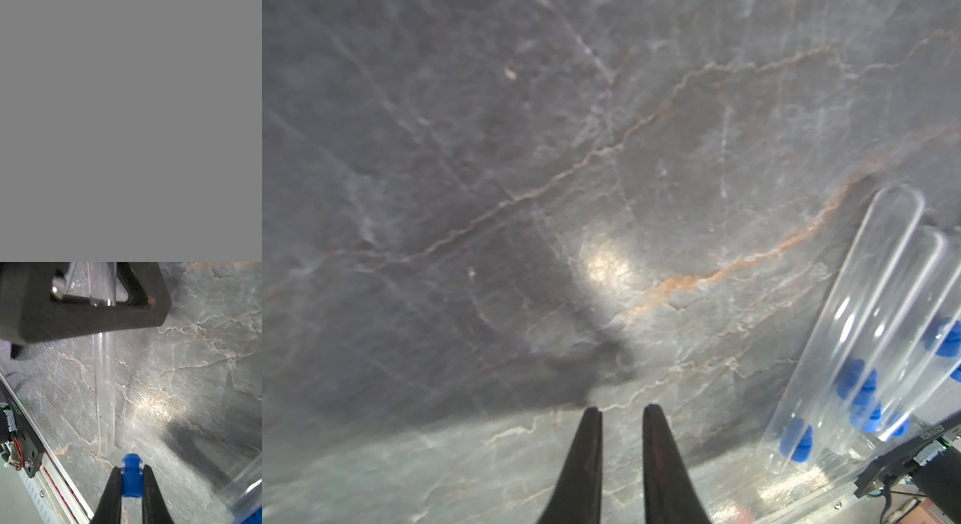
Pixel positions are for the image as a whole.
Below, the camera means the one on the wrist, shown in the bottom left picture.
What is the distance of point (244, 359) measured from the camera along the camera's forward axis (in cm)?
8.8

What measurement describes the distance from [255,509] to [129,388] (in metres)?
0.108

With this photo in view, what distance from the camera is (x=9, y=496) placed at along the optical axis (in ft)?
1.159

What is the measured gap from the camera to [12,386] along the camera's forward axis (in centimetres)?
27.4

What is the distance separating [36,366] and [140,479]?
0.205 metres

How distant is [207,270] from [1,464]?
1.602 ft

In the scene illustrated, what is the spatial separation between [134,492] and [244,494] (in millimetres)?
70

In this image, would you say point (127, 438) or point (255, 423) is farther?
point (127, 438)

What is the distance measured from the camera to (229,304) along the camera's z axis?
88 millimetres

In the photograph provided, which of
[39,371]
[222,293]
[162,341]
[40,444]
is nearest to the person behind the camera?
[222,293]

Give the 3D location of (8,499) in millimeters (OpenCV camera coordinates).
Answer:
(-282, 229, 362)

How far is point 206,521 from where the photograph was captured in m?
0.113

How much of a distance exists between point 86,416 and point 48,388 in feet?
0.258

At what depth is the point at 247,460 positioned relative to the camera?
0.309 ft

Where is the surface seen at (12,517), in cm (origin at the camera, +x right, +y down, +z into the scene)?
(-27.3, 26.6, 36.2)

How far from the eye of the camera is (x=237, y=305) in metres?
0.086

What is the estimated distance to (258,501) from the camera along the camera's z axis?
0.308 ft

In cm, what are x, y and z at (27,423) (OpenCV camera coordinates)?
(-17.1, 4.6, 25.8)

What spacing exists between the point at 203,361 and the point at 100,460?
13.4 centimetres

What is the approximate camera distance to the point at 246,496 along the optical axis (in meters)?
0.097

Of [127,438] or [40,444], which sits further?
[40,444]

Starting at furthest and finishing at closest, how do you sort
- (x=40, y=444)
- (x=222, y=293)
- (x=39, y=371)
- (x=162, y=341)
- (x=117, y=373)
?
(x=40, y=444), (x=39, y=371), (x=117, y=373), (x=162, y=341), (x=222, y=293)

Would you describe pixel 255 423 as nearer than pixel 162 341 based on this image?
Yes
